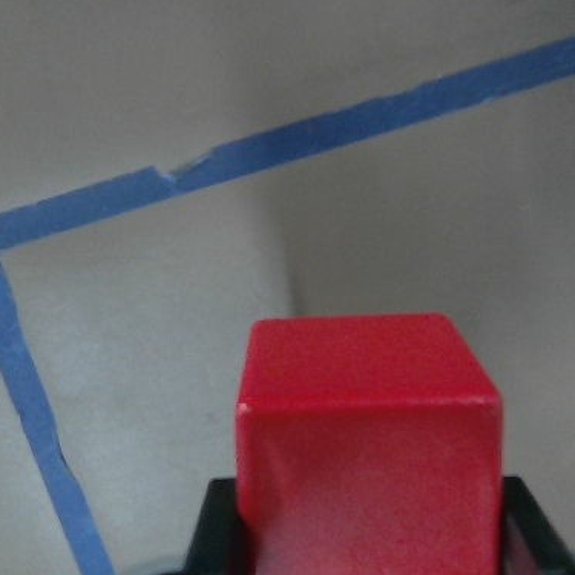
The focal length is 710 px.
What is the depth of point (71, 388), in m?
0.207
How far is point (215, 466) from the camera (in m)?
0.214
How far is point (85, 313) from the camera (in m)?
0.203
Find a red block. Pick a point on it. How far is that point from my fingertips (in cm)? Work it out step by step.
Where the fingertips would meet: pixel (363, 515), depth ≈ 16.0 cm
Red block: pixel (371, 413), depth ≈ 13.0 cm
Forward = object depth − fingertip depth = 13.0 − 16.0 = -3.0 cm
Right of the fingertips ≈ -0.1 cm
Down from the fingertips ≈ -3.0 cm
Total distance = √(forward² + right² + down²) = √((-3.0)² + (-0.1)² + (-3.0)²) = 4.2 cm
